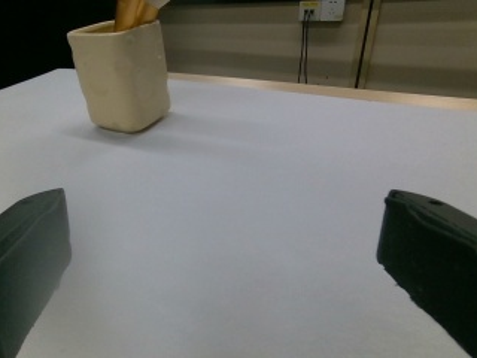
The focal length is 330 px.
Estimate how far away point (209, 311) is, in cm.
17.5
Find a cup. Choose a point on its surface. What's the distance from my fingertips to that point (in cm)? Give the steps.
Where the fingertips would meet: pixel (219, 197), depth ≈ 11.2 cm
Cup: pixel (121, 73), depth ≈ 32.6 cm
Forward = object depth − fingertip depth = 32.6 − 11.2 = 21.4 cm
Right of the fingertips ≈ -8.1 cm
Down from the fingertips ≈ -11.2 cm
Distance = √(forward² + right² + down²) = √(21.4² + (-8.1)² + (-11.2)²) = 25.5 cm
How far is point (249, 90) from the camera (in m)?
0.456
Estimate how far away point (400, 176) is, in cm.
25.8
